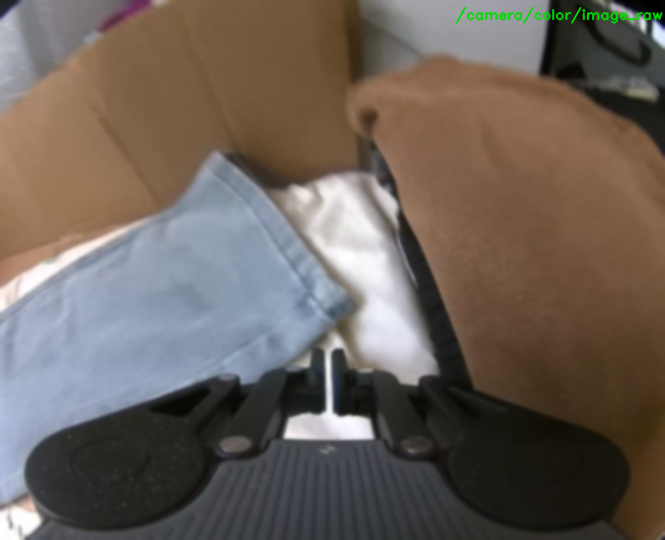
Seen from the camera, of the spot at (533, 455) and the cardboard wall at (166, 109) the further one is the cardboard wall at (166, 109).
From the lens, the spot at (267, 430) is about six centimetres away.
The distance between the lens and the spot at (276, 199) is twenty-seven centimetres.
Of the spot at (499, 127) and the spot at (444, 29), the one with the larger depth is the spot at (444, 29).
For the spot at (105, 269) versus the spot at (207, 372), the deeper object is the spot at (105, 269).
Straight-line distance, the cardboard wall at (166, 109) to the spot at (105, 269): seventeen centimetres.
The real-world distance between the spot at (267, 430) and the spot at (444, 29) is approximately thirty-two centimetres.
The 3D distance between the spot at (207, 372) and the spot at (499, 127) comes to twenty-two centimetres.
